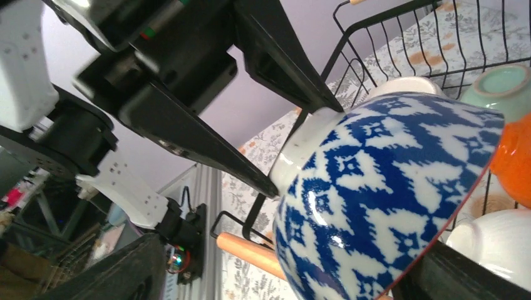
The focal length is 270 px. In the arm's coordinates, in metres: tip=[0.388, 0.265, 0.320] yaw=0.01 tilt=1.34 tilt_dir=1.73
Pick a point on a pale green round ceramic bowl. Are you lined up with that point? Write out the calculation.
Pale green round ceramic bowl: pixel (498, 92)
Where the gripper would land if lowered straight down: (279, 254)
Offset right in the picture ≈ 0.188 m
Offset up in the picture ≈ 0.244 m
Picture right, in the arm's axes = (cos(yaw), sin(yaw)) = (cos(0.01), sin(0.01)) = (1.000, 0.010)
Picture up, in the arm's axes = (-sin(yaw), cos(yaw)) = (-0.010, 1.000)
Move = offset right × picture right + offset up × picture up = 0.188 × (1.000, 0.010) + 0.244 × (-0.010, 1.000) = (0.186, 0.246) m
Target = tip + move = (0.388, 0.265) + (0.186, 0.246) = (0.574, 0.511) m
Distance to move = √(0.186² + 0.246²) = 0.308 m
Lined up (within 0.02 m)? 0.308 ≥ 0.02, so no
